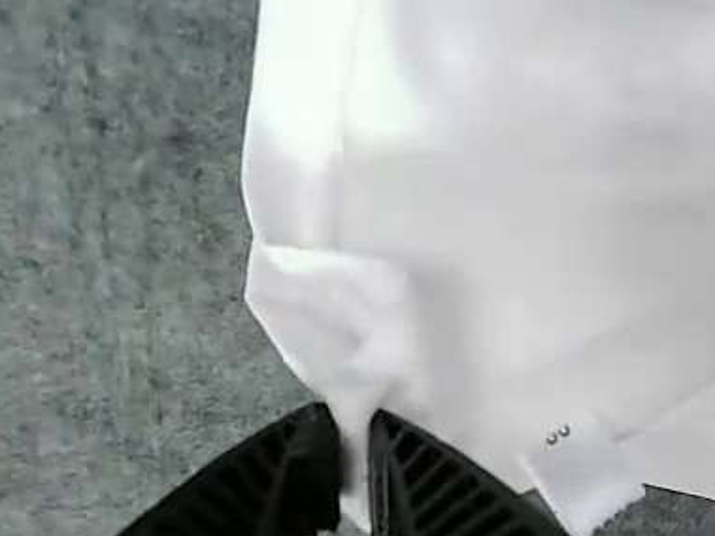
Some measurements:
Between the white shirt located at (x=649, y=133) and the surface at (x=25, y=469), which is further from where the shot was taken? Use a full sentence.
In terms of distance to the camera, between the surface at (x=25, y=469) and the white shirt located at (x=649, y=133) the larger belongs to the surface at (x=25, y=469).
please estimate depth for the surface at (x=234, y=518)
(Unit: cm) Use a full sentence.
From the look of it, the surface at (x=234, y=518) is 10.3 cm from the camera.
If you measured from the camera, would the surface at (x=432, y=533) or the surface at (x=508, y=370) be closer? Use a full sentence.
The surface at (x=432, y=533) and the surface at (x=508, y=370) differ in depth, and the closer of them is the surface at (x=432, y=533).
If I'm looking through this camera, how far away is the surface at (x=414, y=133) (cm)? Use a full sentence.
The distance between the lens and the surface at (x=414, y=133) is 16.4 cm.
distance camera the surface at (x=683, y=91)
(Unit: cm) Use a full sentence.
Measured from the camera, the surface at (x=683, y=91) is 16.3 cm away.
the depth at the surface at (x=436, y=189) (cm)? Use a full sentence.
The surface at (x=436, y=189) appears at a camera distance of 16.8 cm.
